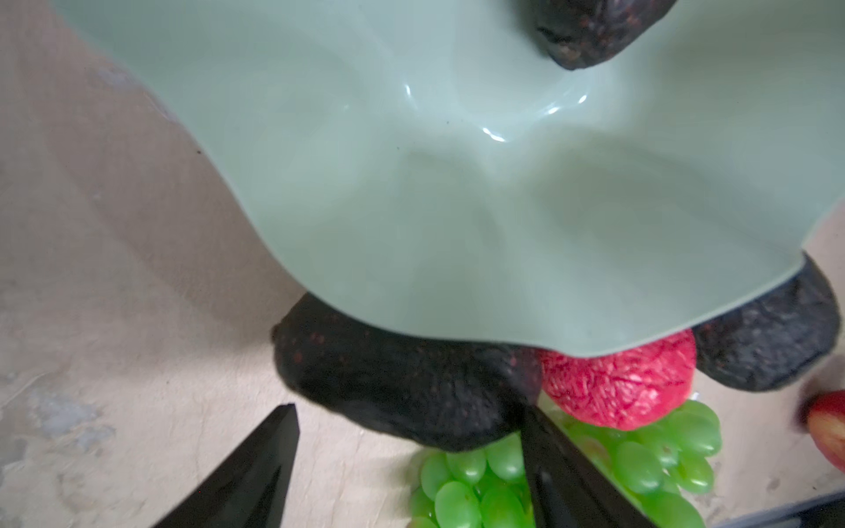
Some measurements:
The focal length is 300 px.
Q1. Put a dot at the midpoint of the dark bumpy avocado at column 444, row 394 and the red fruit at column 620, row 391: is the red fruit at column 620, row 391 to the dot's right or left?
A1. right

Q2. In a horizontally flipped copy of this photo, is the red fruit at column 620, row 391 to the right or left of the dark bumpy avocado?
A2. left

